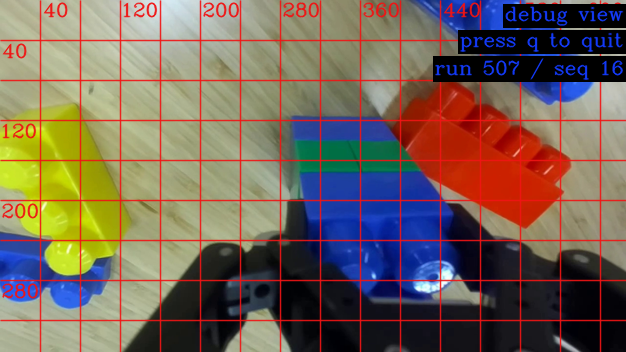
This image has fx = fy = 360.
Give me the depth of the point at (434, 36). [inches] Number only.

8.9

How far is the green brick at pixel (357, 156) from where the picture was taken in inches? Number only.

7.7

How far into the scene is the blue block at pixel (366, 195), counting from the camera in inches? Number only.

6.4

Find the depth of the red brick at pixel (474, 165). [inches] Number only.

9.6

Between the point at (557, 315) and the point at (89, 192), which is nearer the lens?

point at (557, 315)

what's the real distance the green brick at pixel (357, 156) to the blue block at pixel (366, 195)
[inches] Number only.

1.6

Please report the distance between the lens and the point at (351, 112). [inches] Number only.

9.8

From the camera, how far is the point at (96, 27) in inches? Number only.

8.2

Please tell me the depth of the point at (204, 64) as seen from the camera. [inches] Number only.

8.8

